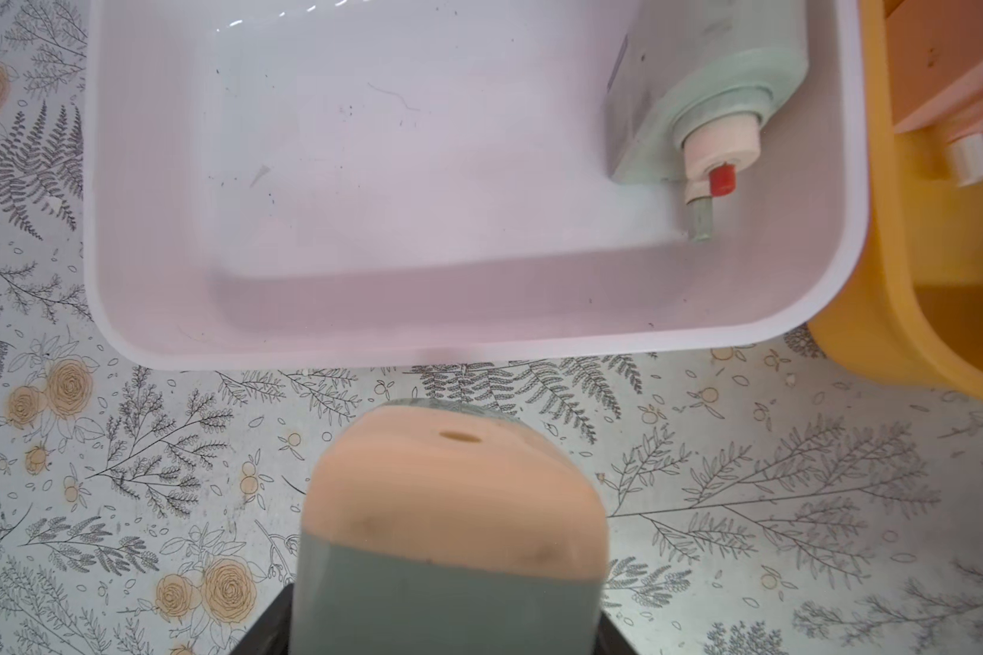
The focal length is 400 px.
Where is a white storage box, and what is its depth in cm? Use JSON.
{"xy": [157, 308], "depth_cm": 23.6}
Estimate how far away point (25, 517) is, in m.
0.291
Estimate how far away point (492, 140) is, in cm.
24.4
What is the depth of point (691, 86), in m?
0.158
